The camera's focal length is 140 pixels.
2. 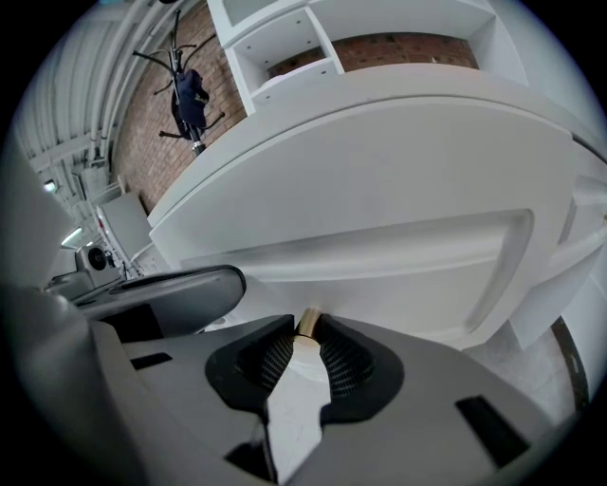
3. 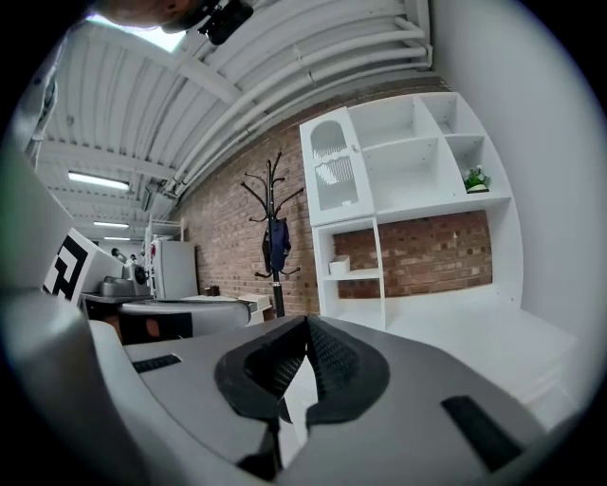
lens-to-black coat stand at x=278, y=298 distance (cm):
78
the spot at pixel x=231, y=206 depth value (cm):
155
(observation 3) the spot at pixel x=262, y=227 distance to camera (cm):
129
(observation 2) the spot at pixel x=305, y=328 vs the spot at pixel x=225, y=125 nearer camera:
spot at pixel x=305, y=328
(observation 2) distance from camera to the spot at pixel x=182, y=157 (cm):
79
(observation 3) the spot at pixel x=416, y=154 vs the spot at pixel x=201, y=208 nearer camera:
spot at pixel x=416, y=154
